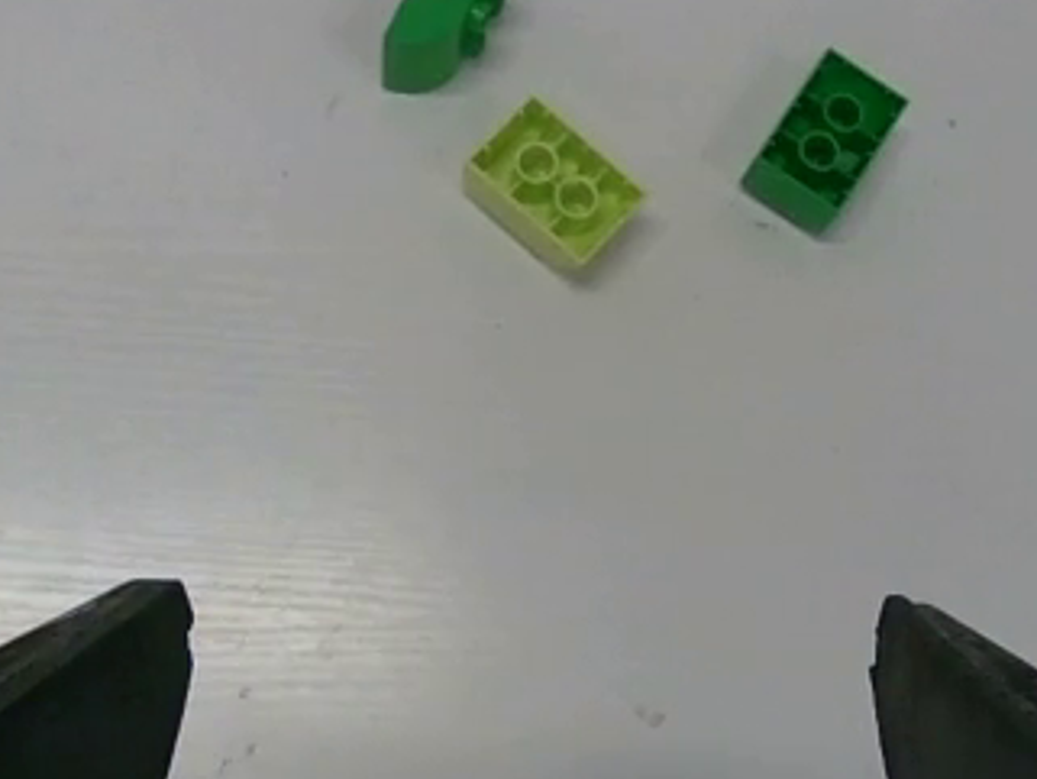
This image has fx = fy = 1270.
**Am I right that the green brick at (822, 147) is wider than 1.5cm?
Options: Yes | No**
Yes

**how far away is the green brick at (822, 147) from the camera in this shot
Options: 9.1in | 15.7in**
15.7in

